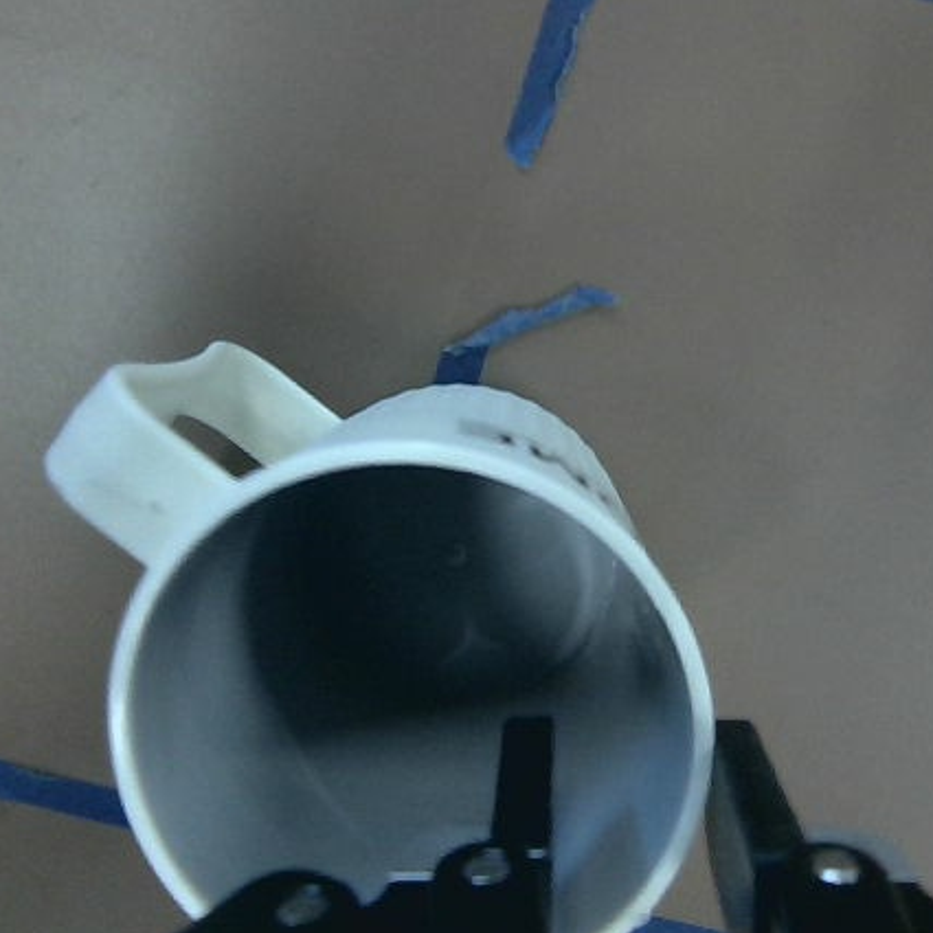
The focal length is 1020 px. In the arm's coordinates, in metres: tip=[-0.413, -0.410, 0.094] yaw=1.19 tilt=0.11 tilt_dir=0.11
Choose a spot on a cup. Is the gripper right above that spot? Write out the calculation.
Cup: at (426, 571)
Where the gripper would land: (596, 655)
Error right in the image ≈ -0.037 m
Error up in the image ≈ 0.008 m
Image right, in the arm's axes = (cos(yaw), sin(yaw)) = (cos(1.19), sin(1.19)) = (0.372, 0.928)
Image up, in the arm's axes = (-sin(yaw), cos(yaw)) = (-0.928, 0.372)
Move = error right * image right + error up * image up = -0.037 * (0.372, 0.928) + 0.008 * (-0.928, 0.372) = (-0.021, -0.031) m
New position = tip + move = (-0.413, -0.410) + (-0.021, -0.031) = (-0.434, -0.441) m
Distance to move = sqrt((-0.021)^2 + (-0.031)^2) = 0.037 m
Lined up (within 0.02 m)? 0.037 >= 0.02, so no
